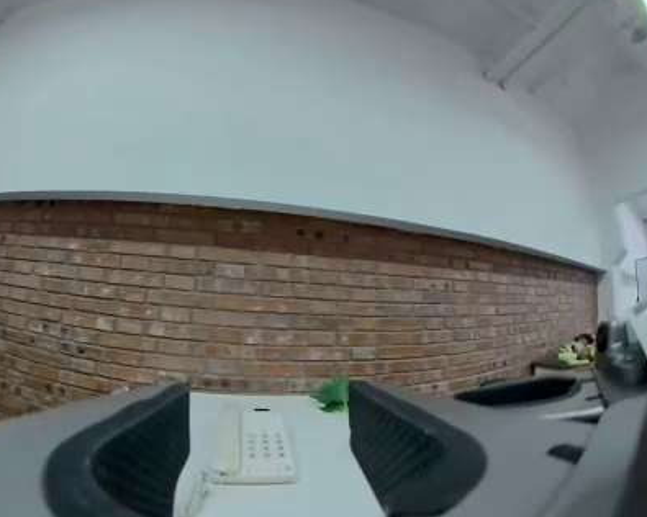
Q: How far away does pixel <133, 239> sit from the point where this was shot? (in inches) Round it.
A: ~29 in
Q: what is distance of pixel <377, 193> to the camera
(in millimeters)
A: ~927 mm
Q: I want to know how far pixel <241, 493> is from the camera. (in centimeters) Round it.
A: ~30 cm
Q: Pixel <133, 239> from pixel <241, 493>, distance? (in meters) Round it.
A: ~0.85 m
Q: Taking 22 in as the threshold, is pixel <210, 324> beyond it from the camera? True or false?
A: True
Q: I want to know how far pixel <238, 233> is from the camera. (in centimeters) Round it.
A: ~86 cm
